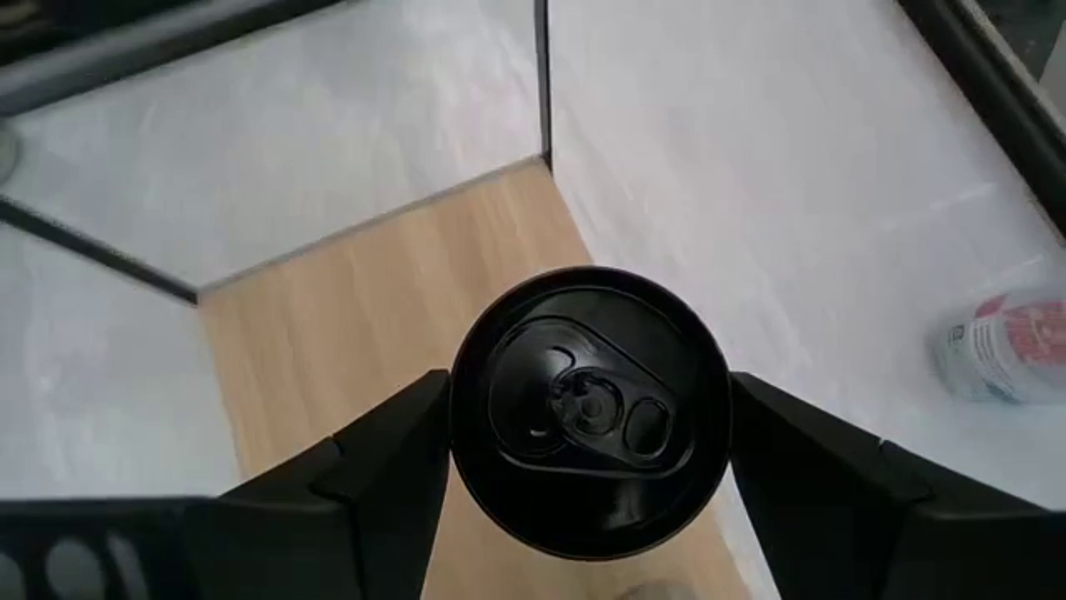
Question: I'd like to know the width of the black lid.
Answer: 0.049 meters.

Question: How much distance separates the camera from the black lid?
Answer: 0.094 meters.

